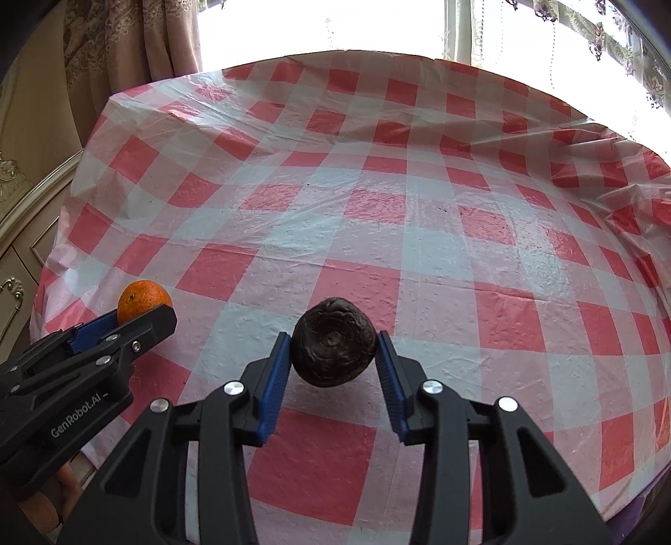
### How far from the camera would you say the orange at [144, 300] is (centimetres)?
12.1

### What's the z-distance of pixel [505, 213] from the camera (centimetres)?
24.0

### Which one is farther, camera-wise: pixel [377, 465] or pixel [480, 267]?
pixel [480, 267]

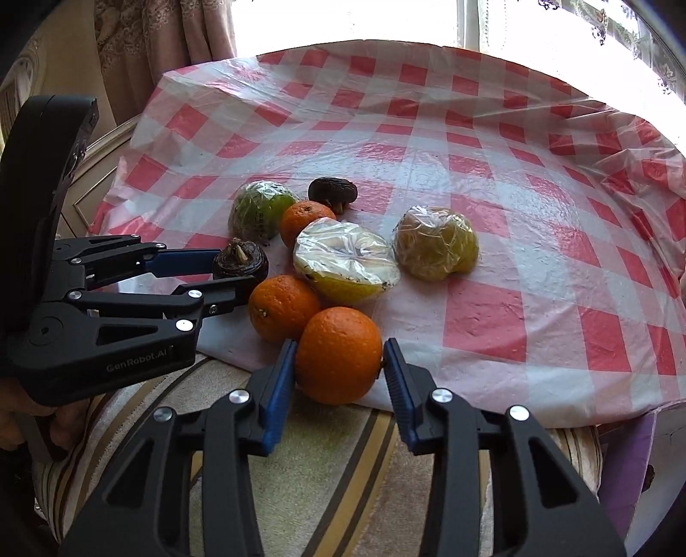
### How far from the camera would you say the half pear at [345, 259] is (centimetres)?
14.7

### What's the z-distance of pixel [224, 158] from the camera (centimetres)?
34.6

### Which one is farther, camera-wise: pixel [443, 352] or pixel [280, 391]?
pixel [443, 352]

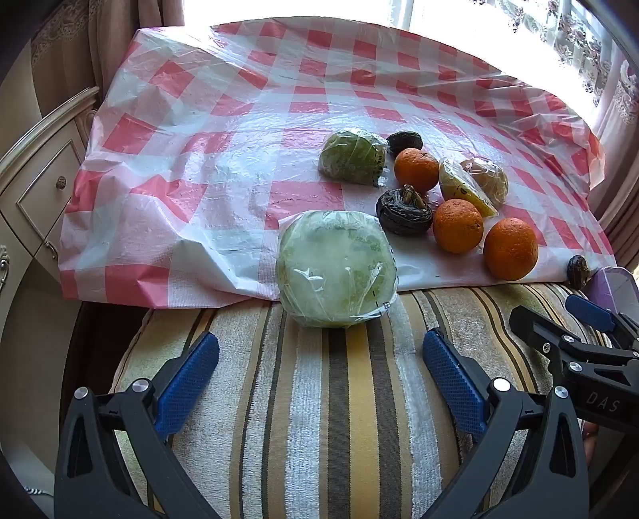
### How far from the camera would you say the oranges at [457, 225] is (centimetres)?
14.0

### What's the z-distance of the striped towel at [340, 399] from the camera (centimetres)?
9.0

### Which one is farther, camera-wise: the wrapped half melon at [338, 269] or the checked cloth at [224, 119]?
checked cloth

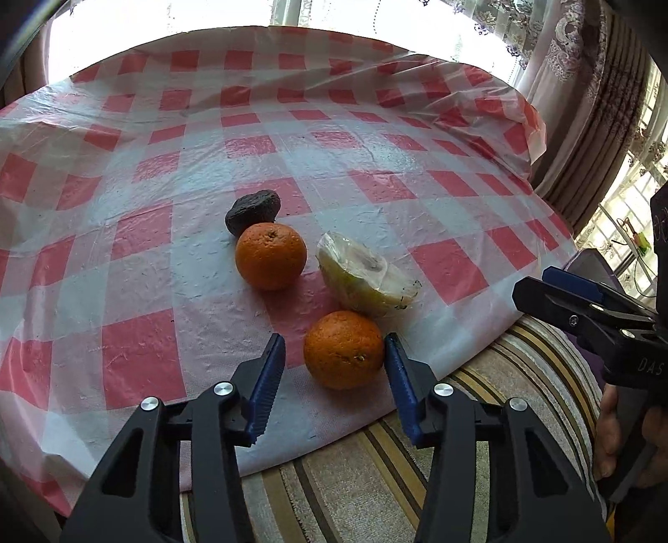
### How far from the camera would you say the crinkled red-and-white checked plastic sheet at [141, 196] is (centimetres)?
18.7

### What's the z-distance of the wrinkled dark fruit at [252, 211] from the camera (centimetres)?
15.5

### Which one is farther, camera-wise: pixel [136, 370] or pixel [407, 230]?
pixel [407, 230]

